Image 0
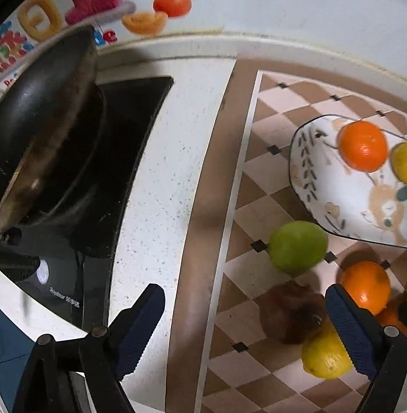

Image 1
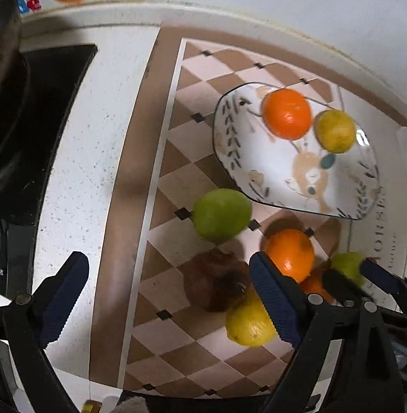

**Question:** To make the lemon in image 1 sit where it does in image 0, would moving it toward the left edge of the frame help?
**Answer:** no

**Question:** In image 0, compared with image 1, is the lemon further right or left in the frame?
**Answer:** right

